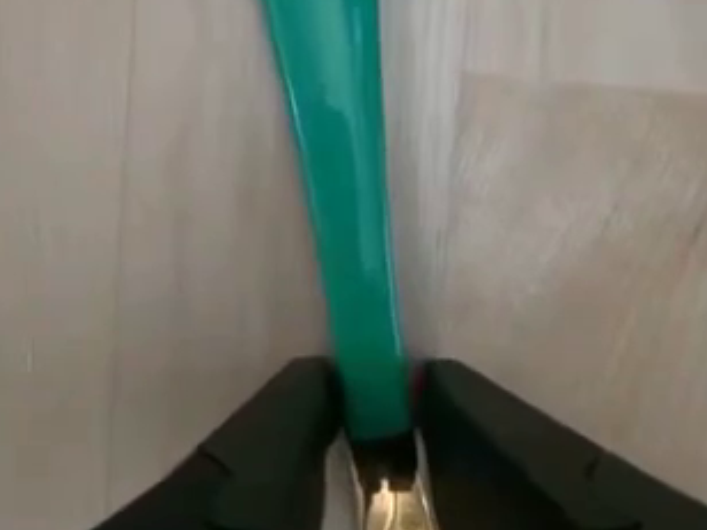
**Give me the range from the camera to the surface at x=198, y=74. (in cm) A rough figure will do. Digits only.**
9

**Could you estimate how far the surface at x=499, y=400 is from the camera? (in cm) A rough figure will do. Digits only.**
9

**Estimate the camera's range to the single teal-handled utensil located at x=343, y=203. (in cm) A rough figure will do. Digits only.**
9

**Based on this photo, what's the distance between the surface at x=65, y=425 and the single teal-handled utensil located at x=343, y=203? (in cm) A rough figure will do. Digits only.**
5

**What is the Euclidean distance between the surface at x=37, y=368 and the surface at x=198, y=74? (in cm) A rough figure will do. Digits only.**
4

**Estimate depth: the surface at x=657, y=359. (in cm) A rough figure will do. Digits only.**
10

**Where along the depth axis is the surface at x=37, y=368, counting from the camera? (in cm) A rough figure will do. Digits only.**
9

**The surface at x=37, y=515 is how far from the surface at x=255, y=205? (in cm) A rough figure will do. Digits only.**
5

